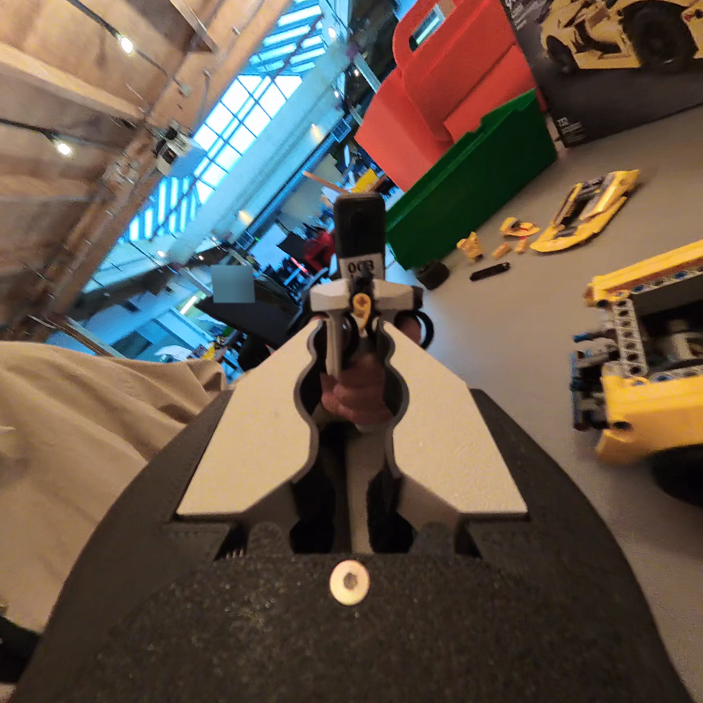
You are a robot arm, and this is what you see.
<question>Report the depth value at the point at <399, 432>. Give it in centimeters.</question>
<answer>It's about 8.0 centimetres away.</answer>
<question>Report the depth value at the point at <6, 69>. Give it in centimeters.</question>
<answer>It's about 253.0 centimetres away.</answer>
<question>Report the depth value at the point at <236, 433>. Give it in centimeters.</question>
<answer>It's about 8.0 centimetres away.</answer>
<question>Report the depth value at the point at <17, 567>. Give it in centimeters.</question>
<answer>It's about 22.2 centimetres away.</answer>
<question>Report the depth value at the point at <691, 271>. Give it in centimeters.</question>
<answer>It's about 15.6 centimetres away.</answer>
